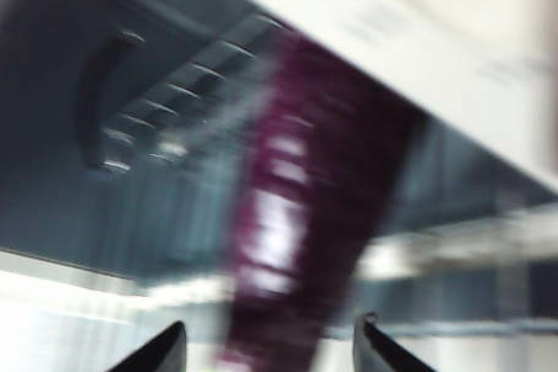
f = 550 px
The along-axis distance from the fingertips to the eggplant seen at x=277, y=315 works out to 0.7cm.
